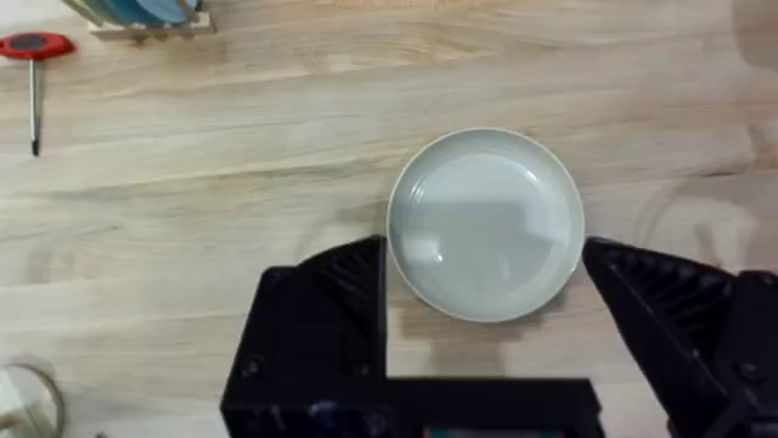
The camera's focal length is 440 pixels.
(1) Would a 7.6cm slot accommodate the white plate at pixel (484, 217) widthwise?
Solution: No
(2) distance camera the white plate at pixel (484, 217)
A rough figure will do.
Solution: 42cm
